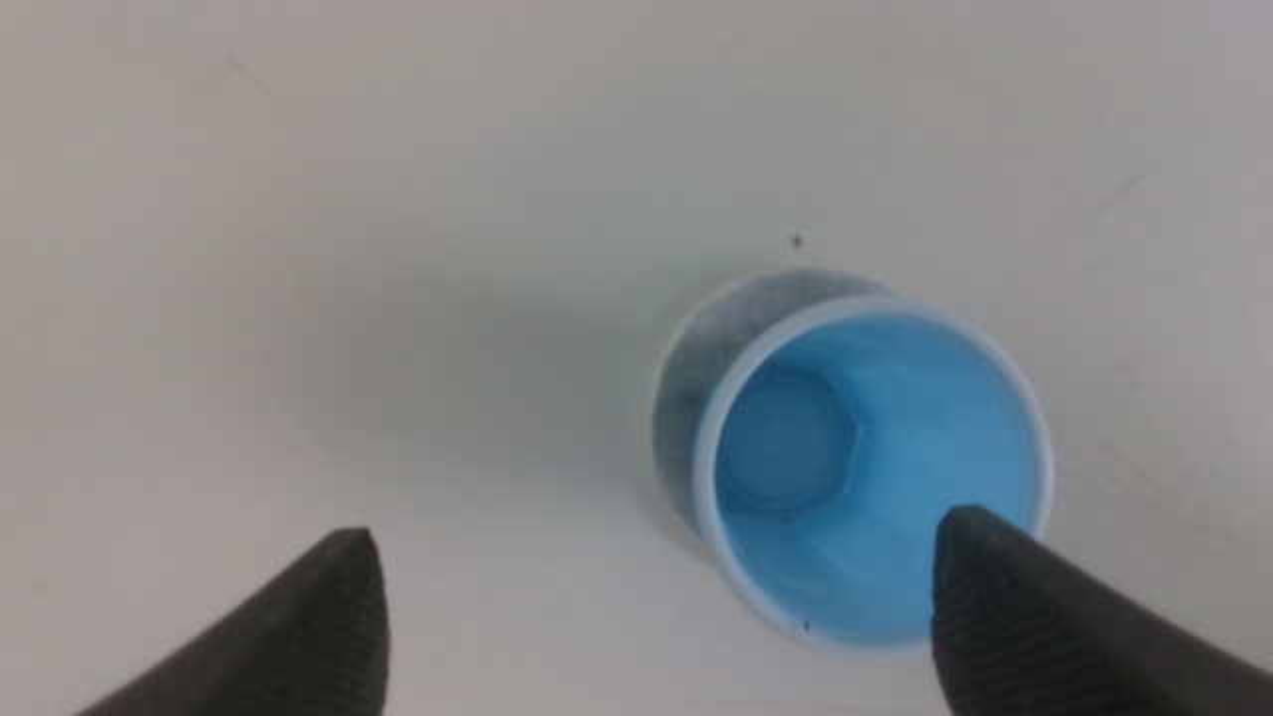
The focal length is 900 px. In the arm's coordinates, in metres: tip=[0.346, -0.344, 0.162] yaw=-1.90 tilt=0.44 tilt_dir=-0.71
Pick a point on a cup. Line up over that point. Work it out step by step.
Cup: pixel (870, 474)
Where the gripper would land: (573, 490)
Gap right in the image ≈ 0.084 m
Gap up in the image ≈ 0.001 m
Image right, in the arm's axes = (cos(yaw), sin(yaw)) = (cos(-1.90), sin(-1.90)) = (-0.323, -0.946)
Image up, in the arm's axes = (-sin(yaw), cos(yaw)) = (0.946, -0.323)
Move = gap right × image right + gap up × image up = 0.084 × (-0.323, -0.946) + 0.001 × (0.946, -0.323) = (-0.026, -0.080) m
Target = tip + move = (0.346, -0.344) + (-0.026, -0.080) = (0.320, -0.424) m
Length of the move = √((-0.026)² + (-0.080)²) = 0.084 m
Already lined up (within 0.02 m)? 0.084 ≥ 0.02, so no
